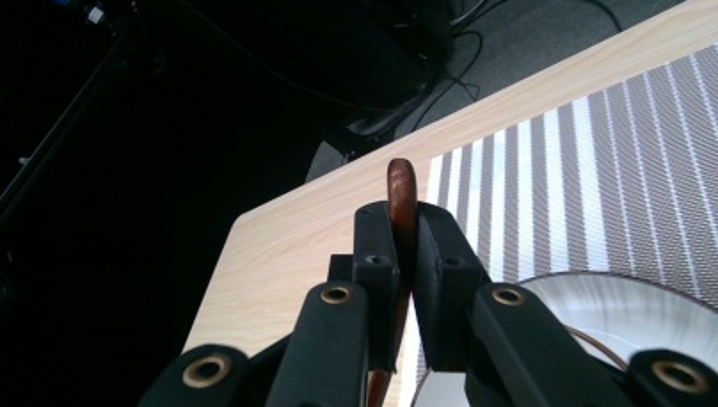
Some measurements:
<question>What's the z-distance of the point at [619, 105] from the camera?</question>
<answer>0.271 m</answer>
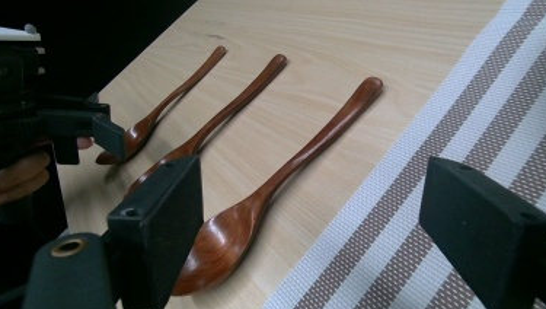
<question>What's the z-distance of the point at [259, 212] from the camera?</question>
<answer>0.187 m</answer>
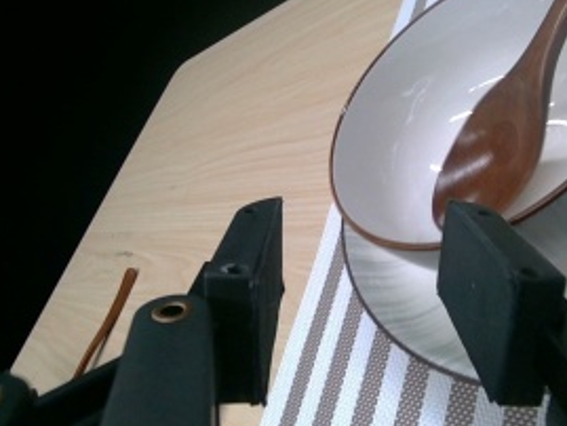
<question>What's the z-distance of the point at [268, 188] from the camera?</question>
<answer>0.362 m</answer>
